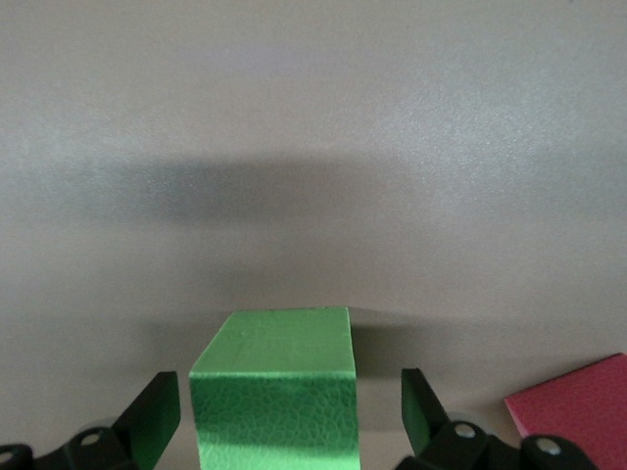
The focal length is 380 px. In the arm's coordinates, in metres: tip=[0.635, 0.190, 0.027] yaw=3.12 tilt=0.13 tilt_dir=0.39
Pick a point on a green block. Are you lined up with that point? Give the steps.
Green block: pixel (272, 382)
Spot straight below the gripper: (290, 374)
Error right in the picture ≈ 0.000 m
Error up in the picture ≈ 0.013 m, after correcting for the viewing angle (in raw pixels, the point is below the landing spot)
Picture right, in the arm's axes = (cos(yaw), sin(yaw)) = (cos(3.12), sin(3.12)) = (-1.000, 0.022)
Picture up, in the arm's axes = (-sin(yaw), cos(yaw)) = (-0.022, -1.000)
Move = error right × picture right + error up × picture up = 0.000 × (-1.000, 0.022) + 0.013 × (-0.022, -1.000) = (0.000, -0.013) m
New position = tip + move = (0.635, 0.190) + (0.000, -0.013) = (0.635, 0.177) m
Distance to move = √(0.000² + (-0.013)²) = 0.013 m
Lined up (within 0.02 m)? 0.013 < 0.02, so yes
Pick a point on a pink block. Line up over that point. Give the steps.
Pink block: pixel (580, 406)
Spot straight below the gripper: (290, 374)
Error right in the picture ≈ 0.125 m
Error up in the picture ≈ -0.015 m
Picture right, in the arm's axes = (cos(yaw), sin(yaw)) = (cos(3.12), sin(3.12)) = (-1.000, 0.022)
Picture up, in the arm's axes = (-sin(yaw), cos(yaw)) = (-0.022, -1.000)
Move = error right × picture right + error up × picture up = 0.125 × (-1.000, 0.022) + (-0.015) × (-0.022, -1.000) = (-0.125, 0.018) m
New position = tip + move = (0.635, 0.190) + (-0.125, 0.018) = (0.510, 0.208) m
Distance to move = √((-0.125)² + 0.018²) = 0.126 m
Lined up already (within 0.02 m)? 0.126 ≥ 0.02, so no
